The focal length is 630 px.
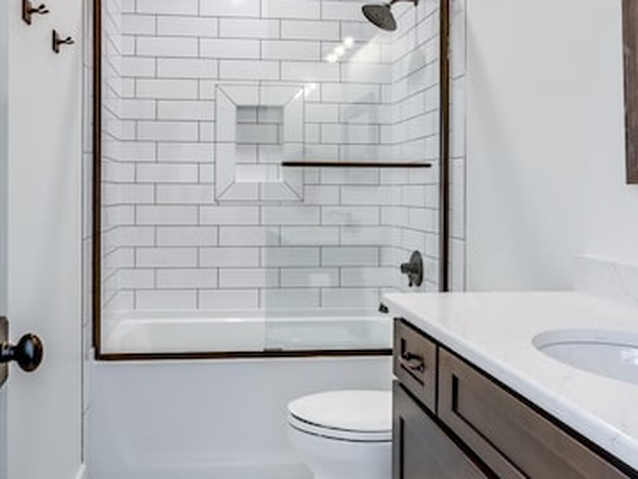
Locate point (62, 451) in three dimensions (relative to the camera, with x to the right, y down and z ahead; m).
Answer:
(-0.82, 0.68, 1.99)

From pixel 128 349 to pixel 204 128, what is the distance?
47.8 inches

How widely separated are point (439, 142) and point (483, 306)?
50.6 inches

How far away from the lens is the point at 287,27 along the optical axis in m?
2.84

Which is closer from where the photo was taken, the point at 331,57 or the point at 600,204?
the point at 600,204

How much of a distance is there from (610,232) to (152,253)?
2321 mm

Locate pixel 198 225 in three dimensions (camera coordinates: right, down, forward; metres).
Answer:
(-0.64, -0.08, 3.31)

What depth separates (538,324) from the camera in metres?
1.31

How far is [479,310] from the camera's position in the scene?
143 centimetres

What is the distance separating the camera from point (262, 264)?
3.33m

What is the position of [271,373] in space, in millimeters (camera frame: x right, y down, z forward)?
(-199, 549, 2583)

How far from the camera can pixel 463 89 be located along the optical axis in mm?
2467

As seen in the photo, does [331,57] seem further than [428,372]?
Yes

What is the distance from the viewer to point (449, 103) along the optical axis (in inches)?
102

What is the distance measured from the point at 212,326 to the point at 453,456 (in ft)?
7.03

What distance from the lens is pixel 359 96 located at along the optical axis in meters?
2.83

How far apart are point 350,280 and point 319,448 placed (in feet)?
3.19

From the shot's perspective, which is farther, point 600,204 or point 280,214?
point 280,214

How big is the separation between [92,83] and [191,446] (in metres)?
1.51

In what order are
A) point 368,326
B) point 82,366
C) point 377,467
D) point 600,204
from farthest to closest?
1. point 368,326
2. point 82,366
3. point 377,467
4. point 600,204

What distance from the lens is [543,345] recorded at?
1.24 meters

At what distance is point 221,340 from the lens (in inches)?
122

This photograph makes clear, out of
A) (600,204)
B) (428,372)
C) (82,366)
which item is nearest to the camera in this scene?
(428,372)
